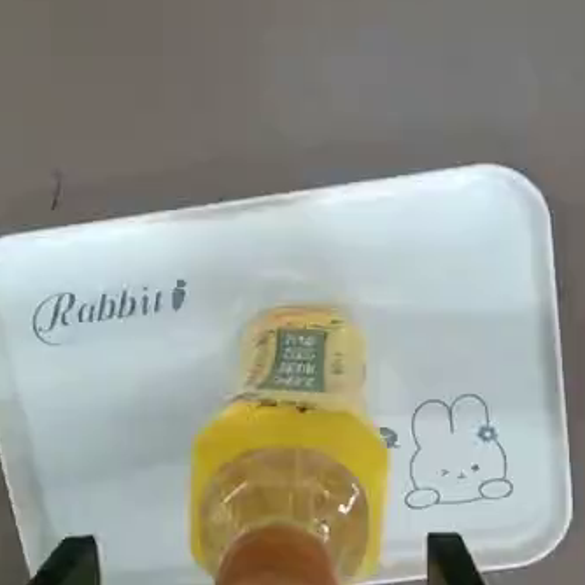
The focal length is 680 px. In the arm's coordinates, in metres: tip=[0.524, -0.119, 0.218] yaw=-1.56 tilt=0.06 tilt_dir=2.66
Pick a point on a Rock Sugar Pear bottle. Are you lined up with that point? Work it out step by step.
Rock Sugar Pear bottle: pixel (281, 486)
Where the gripper would land: (269, 541)
Offset right in the picture: about 0.002 m
Offset up in the picture: about 0.004 m
Picture right, in the arm's axes = (cos(yaw), sin(yaw)) = (cos(-1.56), sin(-1.56)) = (0.011, -1.000)
Picture up, in the arm's axes = (-sin(yaw), cos(yaw)) = (1.000, 0.011)
Move = offset right * picture right + offset up * picture up = 0.002 * (0.011, -1.000) + 0.004 * (1.000, 0.011) = (0.004, -0.002) m
Target = tip + move = (0.524, -0.119) + (0.004, -0.002) = (0.528, -0.121) m
Length of the move = sqrt(0.004^2 + (-0.002)^2) = 0.004 m
Lined up (within 0.02 m)? 0.004 < 0.02, so yes
